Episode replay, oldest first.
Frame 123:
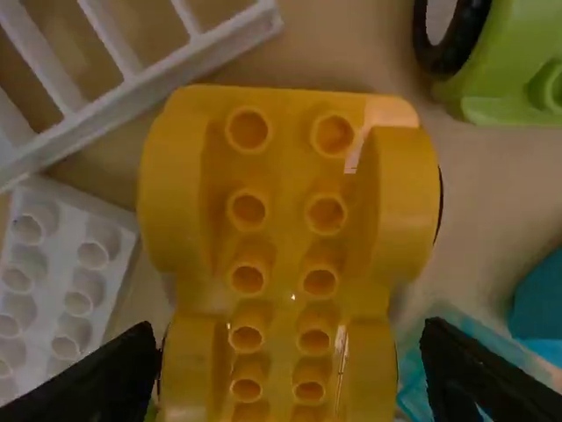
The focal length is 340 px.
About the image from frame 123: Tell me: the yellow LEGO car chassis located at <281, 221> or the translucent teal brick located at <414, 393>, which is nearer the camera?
It looks like the yellow LEGO car chassis is nearer.
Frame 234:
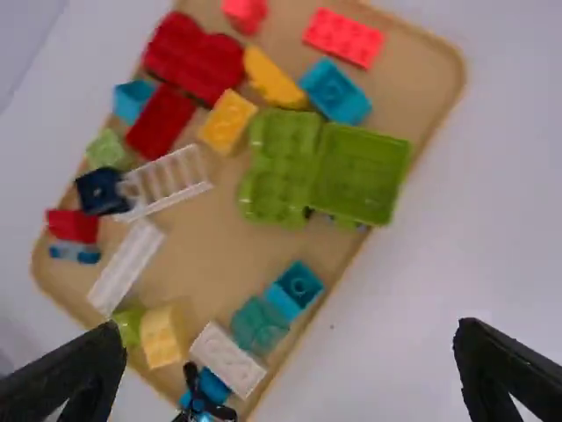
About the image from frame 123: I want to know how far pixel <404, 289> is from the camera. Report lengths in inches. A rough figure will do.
Its depth is about 4 inches.
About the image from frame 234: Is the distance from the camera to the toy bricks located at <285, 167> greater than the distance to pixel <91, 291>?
no
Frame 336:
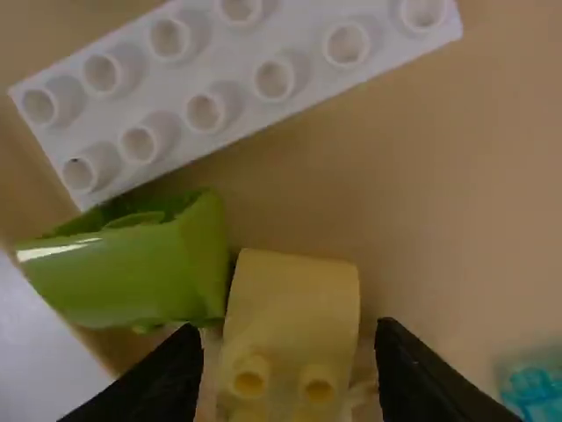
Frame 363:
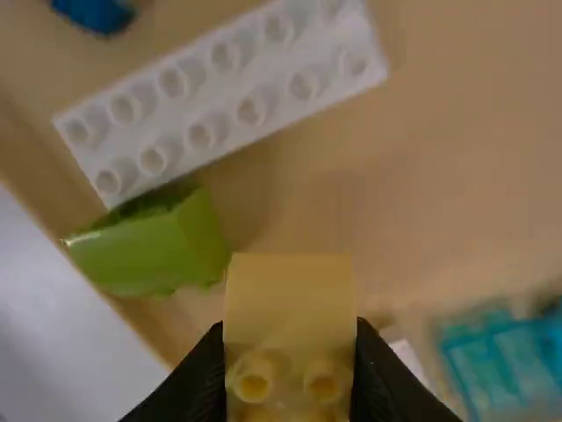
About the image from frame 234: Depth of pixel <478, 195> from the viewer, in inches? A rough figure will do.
I'd say 11 inches.
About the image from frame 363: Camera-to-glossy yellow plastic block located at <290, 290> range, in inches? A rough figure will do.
Around 3 inches.
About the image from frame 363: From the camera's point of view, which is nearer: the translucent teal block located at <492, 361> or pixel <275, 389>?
That's pixel <275, 389>.
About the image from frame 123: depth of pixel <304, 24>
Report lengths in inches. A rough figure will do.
Maybe 3 inches.
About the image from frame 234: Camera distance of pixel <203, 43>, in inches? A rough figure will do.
Around 12 inches.
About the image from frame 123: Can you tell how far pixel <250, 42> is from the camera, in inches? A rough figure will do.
Estimated at 3 inches.
